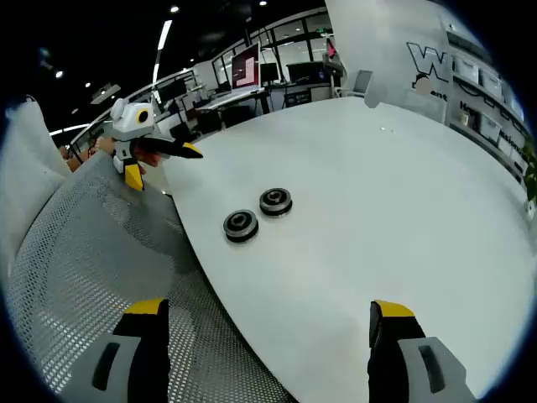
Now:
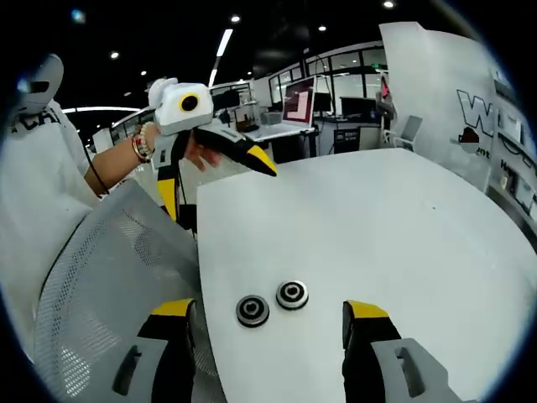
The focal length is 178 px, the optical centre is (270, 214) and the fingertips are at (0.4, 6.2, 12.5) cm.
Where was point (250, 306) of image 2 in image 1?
[237, 219]
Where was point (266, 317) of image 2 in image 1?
[255, 227]
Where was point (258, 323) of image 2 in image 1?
[249, 231]
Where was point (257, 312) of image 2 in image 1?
[244, 223]
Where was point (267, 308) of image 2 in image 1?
[254, 217]
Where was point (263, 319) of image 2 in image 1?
[253, 229]
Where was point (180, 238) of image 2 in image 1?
[154, 199]
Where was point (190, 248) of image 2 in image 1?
[164, 206]
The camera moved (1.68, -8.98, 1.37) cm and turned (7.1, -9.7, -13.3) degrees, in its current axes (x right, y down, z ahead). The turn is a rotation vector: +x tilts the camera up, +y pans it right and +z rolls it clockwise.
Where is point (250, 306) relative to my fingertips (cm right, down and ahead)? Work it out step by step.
Same point in image 1: (237, 219)
Lens distortion: too large to triangulate
Depth by eye ≈ 20.6 cm
Right of the camera ≈ -2.5 cm
Down from the camera ≈ 11.8 cm
From the fingertips = (right, down, depth) - fingertips = (-2.5, 11.8, 20.6) - (0.4, 6.2, 12.5) = (-2.9, 5.6, 8.1) cm
If I closed now, would that point be between the fingertips? no
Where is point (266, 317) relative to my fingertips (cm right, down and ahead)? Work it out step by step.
Same point in image 1: (255, 227)
Lens distortion: too large to triangulate
Depth by eye ≈ 19.6 cm
Right of the camera ≈ -0.5 cm
Down from the camera ≈ 12.9 cm
From the fingertips = (right, down, depth) - fingertips = (-0.5, 12.9, 19.6) - (0.4, 6.2, 12.5) = (-0.9, 6.7, 7.1) cm
If I closed now, would that point be between the fingertips? no
